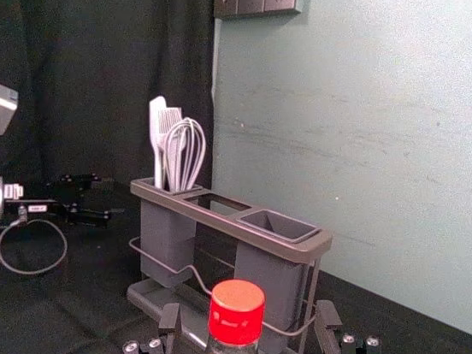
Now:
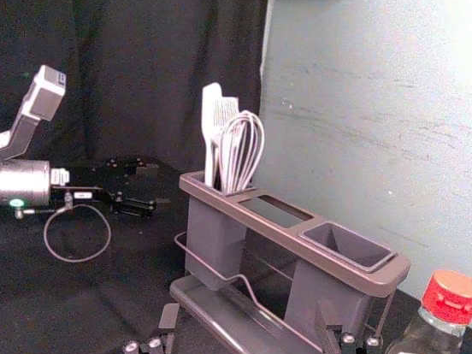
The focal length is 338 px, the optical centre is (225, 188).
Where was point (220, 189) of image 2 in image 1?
[168, 190]
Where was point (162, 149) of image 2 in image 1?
[120, 170]
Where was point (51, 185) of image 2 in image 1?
[4, 200]
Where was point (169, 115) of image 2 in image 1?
[126, 137]
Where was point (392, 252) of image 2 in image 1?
[316, 228]
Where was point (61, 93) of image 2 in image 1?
[13, 108]
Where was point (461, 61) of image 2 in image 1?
[383, 78]
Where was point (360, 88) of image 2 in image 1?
[302, 104]
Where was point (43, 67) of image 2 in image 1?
out of view
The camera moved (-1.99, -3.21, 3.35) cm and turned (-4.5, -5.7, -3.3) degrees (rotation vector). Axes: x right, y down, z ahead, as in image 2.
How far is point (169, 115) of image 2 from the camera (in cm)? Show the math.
Same point in image 1: (126, 137)
Lens distortion: small
Without the rotation = (126, 137) rotated by (4.5, 5.7, 3.3) degrees = (164, 106)
Parallax in y = 106 − 115 = -9 px, too small to triangulate
Estimated depth ≈ 94.2 cm
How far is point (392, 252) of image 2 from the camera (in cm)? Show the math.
Same point in image 1: (316, 228)
Lens distortion: small
Without the rotation = (316, 228) rotated by (4.5, 5.7, 3.3) degrees = (351, 208)
Parallax in y = 208 − 252 = -44 px
Pixels from centre = 208 − 188 = 20 px
Depth = (focal length × move down − pixels from centre × move ahead) / parallax = (338 × (-3.21) − 20 × 3.35) / (-44) = (-1084.98 − 67) / (-44) = -1151.98 / (-44) = 26.2 cm
